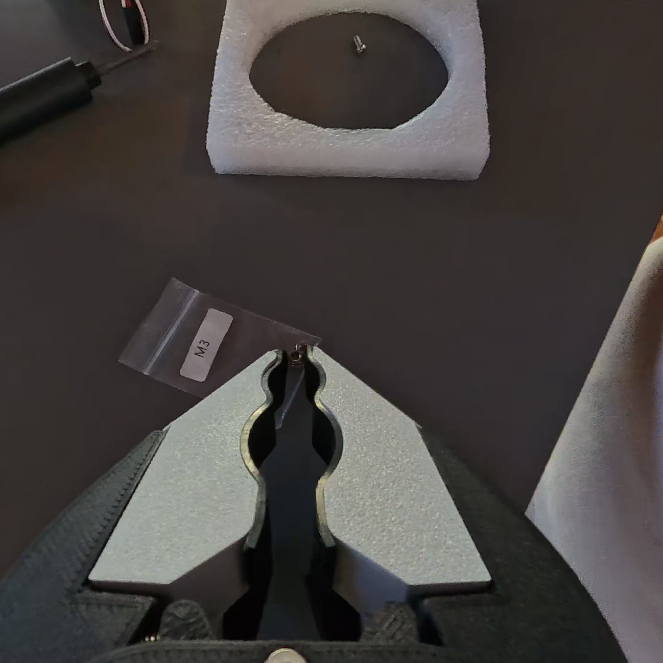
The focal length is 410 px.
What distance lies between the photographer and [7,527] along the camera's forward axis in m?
0.123

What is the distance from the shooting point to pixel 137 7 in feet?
0.695

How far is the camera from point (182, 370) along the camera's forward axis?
0.496 feet

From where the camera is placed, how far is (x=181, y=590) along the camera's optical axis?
0.057 m

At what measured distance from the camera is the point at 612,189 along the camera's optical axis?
198mm

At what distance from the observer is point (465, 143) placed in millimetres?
187

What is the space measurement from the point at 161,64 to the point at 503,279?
19.3 centimetres

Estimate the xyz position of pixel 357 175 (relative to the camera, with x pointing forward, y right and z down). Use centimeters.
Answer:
(19.4, 1.0, -6.5)

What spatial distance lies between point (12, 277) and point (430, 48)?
0.221 m

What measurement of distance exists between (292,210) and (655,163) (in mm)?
160

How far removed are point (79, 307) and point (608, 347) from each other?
220 millimetres

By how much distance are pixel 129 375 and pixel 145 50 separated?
16.9 centimetres

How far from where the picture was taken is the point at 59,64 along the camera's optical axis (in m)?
0.192

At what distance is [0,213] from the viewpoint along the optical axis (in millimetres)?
176

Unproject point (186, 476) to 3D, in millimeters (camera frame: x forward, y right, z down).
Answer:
(78, -30, 30)

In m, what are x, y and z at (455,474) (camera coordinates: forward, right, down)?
(0.082, 0.025, 0.030)

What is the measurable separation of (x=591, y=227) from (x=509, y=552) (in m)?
0.164

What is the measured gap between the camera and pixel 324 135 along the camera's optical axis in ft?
0.609
